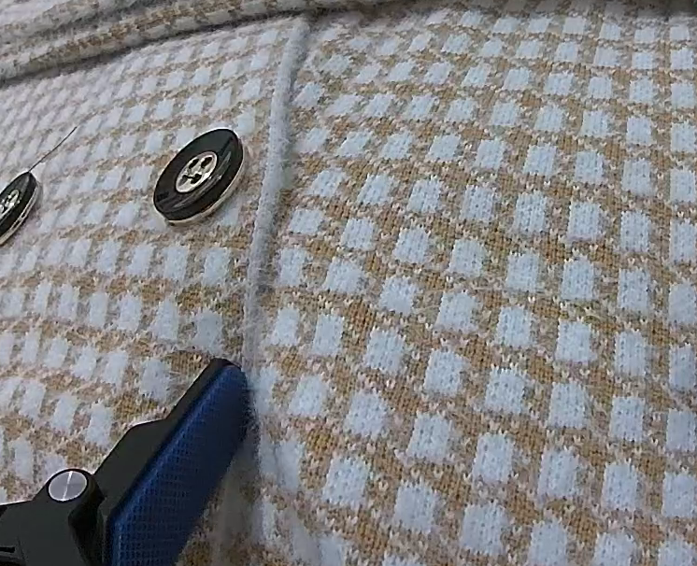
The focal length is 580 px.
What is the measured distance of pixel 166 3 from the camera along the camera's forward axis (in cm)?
19.5

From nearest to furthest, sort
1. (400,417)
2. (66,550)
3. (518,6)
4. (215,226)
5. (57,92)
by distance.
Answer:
(66,550), (400,417), (215,226), (518,6), (57,92)

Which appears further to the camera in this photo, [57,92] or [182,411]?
[57,92]

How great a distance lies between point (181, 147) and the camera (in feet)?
0.521

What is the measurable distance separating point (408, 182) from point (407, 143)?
0.013 meters

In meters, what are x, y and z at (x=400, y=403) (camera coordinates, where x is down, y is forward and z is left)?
(0.023, 0.109, -0.009)

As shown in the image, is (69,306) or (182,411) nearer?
(182,411)

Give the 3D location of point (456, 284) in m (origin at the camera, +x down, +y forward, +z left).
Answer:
(0.000, 0.118, -0.022)

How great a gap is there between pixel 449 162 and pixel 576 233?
0.116 ft

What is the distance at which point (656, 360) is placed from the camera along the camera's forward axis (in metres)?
0.101

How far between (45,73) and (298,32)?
0.133 m

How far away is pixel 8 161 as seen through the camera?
0.195m

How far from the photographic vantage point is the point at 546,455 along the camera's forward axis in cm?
9.9

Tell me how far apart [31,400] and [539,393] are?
119mm

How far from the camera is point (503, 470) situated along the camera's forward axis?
0.327 ft

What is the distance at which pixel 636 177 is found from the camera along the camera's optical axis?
119 millimetres

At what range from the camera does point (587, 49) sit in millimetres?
144

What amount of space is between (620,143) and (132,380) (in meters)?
0.127

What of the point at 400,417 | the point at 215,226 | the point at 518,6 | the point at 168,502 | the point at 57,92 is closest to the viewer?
the point at 168,502

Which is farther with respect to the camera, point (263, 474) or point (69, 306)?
point (69, 306)

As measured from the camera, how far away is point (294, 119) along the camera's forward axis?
155 mm

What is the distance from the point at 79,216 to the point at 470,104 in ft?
0.384

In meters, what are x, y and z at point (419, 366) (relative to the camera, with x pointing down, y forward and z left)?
(0.016, 0.112, -0.013)
